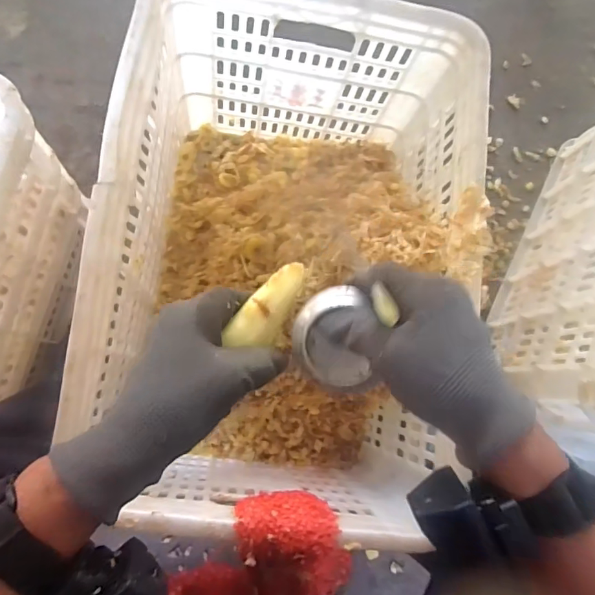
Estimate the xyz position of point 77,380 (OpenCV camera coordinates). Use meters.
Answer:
(-0.184, 0.069, 0.373)

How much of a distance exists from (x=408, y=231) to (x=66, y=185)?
400 millimetres

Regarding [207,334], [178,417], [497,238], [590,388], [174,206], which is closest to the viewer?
[178,417]

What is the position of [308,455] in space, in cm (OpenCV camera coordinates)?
(1.4, 22.4, 64.6)

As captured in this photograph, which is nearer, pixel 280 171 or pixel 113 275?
pixel 113 275

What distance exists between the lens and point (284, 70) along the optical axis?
0.58 m

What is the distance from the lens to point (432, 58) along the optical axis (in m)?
0.54

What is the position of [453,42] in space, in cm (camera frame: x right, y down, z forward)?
(16.2, -26.8, 50.0)

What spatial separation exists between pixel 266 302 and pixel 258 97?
1.478 feet

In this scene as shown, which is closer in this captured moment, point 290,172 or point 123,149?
point 123,149

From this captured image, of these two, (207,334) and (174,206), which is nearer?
(207,334)

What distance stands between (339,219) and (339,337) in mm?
334

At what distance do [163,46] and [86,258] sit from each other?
0.826ft

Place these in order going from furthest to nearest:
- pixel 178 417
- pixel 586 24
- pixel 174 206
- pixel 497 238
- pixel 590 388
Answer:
pixel 586 24
pixel 497 238
pixel 174 206
pixel 590 388
pixel 178 417

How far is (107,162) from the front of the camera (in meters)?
0.41

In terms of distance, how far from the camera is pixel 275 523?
37.0 cm

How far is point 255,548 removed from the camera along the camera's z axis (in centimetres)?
36.3

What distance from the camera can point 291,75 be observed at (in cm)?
58.9

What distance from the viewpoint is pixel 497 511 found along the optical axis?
0.737 ft

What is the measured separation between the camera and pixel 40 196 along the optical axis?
0.49 meters

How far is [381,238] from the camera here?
0.49 meters

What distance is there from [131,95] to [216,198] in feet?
0.78

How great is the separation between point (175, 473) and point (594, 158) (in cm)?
72.0
